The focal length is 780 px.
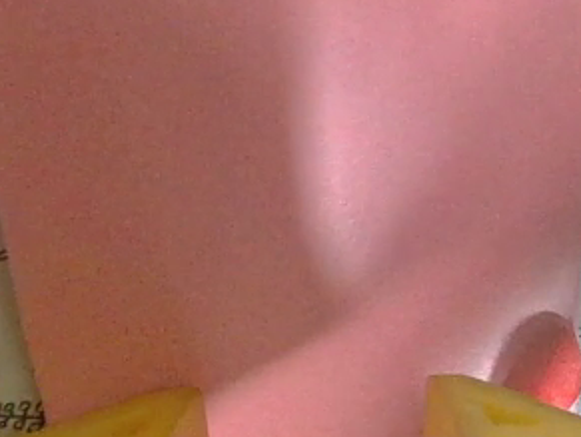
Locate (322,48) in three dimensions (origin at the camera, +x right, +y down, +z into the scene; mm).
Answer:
(4, -20, 90)

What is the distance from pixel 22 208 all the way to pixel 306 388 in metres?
0.049

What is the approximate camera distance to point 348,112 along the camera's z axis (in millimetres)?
96

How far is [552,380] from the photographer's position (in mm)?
148

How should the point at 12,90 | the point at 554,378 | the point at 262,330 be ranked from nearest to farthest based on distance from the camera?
the point at 12,90
the point at 262,330
the point at 554,378

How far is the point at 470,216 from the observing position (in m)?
0.118

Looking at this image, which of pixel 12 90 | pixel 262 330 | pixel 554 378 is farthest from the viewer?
pixel 554 378

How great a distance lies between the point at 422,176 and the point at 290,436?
0.130 ft

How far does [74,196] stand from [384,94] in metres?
0.042

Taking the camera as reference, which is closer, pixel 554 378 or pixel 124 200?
pixel 124 200

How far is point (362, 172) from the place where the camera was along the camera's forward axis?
10.1 cm

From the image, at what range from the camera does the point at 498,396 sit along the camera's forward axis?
0.086 meters

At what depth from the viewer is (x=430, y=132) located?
0.107 metres

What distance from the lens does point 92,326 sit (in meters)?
0.084

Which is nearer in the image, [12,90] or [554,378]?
[12,90]

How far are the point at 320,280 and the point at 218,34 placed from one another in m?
0.036

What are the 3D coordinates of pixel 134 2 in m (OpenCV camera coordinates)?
(-0.015, -0.021, 0.075)

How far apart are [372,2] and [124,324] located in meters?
0.048

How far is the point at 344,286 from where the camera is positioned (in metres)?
0.106

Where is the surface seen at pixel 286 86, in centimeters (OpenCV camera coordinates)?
(0.0, -1.5, 8.9)

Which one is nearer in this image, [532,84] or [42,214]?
[42,214]

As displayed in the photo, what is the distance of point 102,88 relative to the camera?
0.251 ft
